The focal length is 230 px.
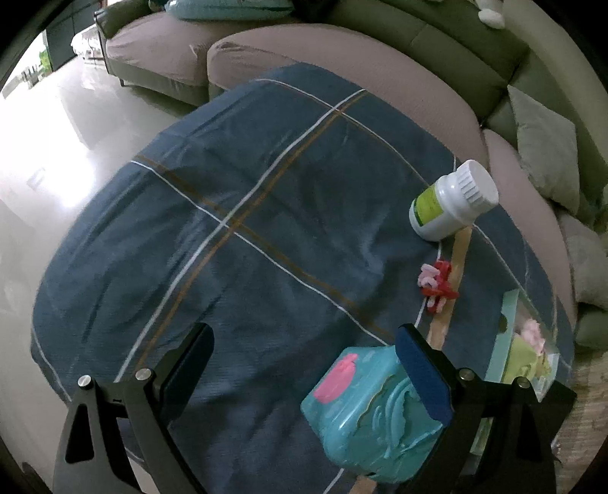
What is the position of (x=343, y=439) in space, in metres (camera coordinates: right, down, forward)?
(0.020, 0.089, 0.091)

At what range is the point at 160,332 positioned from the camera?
15.0 centimetres

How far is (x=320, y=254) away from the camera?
20.8 centimetres

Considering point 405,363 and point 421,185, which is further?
point 421,185

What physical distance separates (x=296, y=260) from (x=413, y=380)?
13.7 cm

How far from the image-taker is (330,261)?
20.7 cm

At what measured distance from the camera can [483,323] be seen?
22.8cm

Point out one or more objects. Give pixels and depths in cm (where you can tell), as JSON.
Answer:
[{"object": "teal wipes pack", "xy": [365, 414], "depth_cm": 9.7}, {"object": "clear bin", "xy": [509, 334]}]

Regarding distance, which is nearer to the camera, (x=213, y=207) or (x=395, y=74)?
(x=213, y=207)

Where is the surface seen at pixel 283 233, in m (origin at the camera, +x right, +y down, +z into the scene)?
(-0.017, -0.025, 0.205)

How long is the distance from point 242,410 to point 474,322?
27.5cm

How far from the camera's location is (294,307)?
0.183 m

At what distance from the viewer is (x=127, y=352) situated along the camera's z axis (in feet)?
0.440

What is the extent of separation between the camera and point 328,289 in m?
0.196

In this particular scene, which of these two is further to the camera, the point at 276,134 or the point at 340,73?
the point at 340,73

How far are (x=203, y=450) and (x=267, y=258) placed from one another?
0.570 ft

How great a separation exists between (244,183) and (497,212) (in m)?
0.428

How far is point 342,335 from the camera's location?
186mm
